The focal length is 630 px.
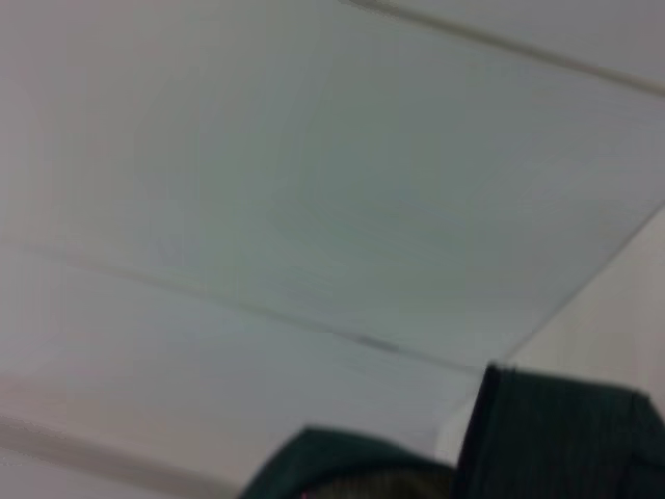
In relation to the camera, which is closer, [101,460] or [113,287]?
[113,287]

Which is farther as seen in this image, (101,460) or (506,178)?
(101,460)

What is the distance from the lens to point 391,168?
0.43 meters

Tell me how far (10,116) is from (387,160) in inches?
11.05

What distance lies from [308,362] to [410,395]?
136 millimetres

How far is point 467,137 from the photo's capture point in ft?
1.29

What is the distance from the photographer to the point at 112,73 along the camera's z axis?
40.9cm

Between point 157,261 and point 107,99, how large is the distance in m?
0.21

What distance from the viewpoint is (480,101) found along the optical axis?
36.7 centimetres

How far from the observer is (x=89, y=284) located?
677 mm

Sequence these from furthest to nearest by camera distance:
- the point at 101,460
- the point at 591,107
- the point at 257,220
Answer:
1. the point at 101,460
2. the point at 257,220
3. the point at 591,107

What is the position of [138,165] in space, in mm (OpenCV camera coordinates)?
(-154, -66, 487)

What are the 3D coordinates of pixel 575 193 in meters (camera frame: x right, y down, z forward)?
(0.157, -0.038, 0.423)

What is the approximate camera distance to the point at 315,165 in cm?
44.1

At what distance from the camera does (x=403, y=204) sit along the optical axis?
1.516 ft

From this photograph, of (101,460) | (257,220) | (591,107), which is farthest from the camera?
(101,460)

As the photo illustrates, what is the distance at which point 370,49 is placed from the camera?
0.35m

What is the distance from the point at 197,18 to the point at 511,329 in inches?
15.77

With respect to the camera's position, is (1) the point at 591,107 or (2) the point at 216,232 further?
(2) the point at 216,232

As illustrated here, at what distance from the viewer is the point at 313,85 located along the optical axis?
38.1cm

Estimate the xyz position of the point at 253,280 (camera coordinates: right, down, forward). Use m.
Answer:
(-0.083, 0.028, 0.604)

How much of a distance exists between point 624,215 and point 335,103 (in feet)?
0.70

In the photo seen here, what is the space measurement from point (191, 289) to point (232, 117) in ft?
0.89
